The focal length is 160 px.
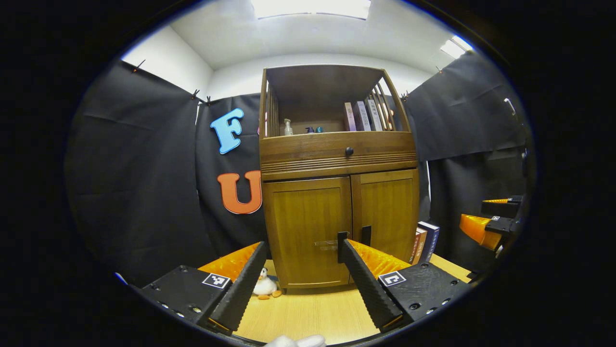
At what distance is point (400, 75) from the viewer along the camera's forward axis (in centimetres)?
113.7

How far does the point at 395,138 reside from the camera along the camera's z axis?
44.5 centimetres

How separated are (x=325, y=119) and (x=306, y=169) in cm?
51.1

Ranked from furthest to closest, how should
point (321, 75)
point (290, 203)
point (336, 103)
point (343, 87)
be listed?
1. point (336, 103)
2. point (343, 87)
3. point (321, 75)
4. point (290, 203)

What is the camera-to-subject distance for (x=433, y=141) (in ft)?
2.868

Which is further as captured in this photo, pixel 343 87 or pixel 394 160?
pixel 343 87

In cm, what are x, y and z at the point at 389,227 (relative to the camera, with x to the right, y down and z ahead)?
(27.9, 19.9, 43.9)

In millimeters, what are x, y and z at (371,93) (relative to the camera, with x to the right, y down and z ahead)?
(358, -510, 685)

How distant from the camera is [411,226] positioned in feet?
1.417

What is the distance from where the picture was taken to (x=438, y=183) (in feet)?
2.655

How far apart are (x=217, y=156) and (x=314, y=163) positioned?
770 millimetres

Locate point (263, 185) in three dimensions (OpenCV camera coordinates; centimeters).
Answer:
(-12.3, 3.3, 43.5)

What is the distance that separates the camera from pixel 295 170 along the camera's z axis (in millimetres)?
442

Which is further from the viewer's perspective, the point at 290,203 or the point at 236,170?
the point at 236,170

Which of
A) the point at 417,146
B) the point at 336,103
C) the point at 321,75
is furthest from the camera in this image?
the point at 417,146

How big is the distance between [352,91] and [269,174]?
2.176 ft

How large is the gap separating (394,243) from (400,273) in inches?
19.61

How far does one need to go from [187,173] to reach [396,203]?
1064mm

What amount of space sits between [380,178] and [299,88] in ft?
1.993

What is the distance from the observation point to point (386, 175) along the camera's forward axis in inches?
17.48

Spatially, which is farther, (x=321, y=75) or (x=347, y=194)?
(x=321, y=75)

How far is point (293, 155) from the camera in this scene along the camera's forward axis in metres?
0.446

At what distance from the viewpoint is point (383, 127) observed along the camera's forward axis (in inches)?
25.42
